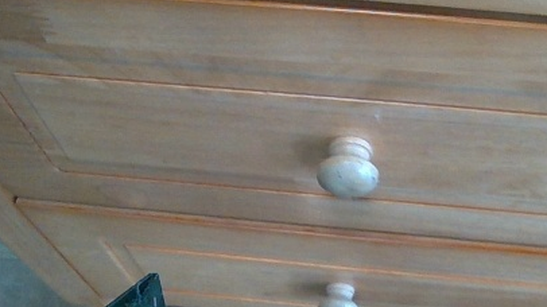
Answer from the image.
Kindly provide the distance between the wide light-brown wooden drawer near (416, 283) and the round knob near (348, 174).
5.8 inches
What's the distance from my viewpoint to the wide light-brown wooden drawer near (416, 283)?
13.2 inches
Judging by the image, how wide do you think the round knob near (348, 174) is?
0.9 inches
